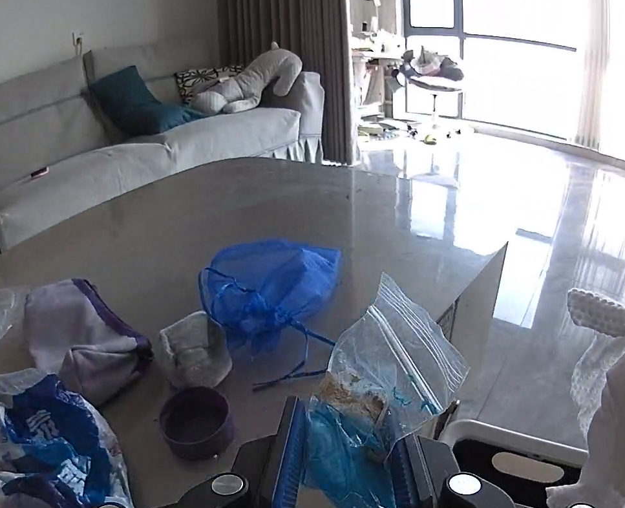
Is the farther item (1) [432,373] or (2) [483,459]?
(2) [483,459]

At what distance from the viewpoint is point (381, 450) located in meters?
0.102

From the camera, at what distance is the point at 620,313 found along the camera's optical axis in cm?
13.1

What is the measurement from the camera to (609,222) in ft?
5.369

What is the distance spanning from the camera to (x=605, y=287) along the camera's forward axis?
3.618 feet

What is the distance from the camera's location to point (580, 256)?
1.296 meters

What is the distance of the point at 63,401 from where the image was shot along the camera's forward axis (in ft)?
0.655

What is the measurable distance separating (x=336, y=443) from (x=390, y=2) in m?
4.404

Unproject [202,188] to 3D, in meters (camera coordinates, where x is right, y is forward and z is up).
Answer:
(-0.203, 0.713, 0.125)

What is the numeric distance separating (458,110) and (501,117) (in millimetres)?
443

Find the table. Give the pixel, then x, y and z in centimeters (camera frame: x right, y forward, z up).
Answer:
(133,221), at (-28.8, 59.6, 6.0)

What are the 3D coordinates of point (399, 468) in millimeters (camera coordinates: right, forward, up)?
(21, 85, -52)

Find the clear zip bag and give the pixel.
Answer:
(395, 366)

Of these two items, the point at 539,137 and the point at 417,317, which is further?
the point at 539,137

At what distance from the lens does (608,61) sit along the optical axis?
2.492 metres

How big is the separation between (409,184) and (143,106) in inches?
63.83

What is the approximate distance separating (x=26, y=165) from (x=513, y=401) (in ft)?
6.728

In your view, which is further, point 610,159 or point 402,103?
point 402,103

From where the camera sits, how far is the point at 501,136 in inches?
135.99
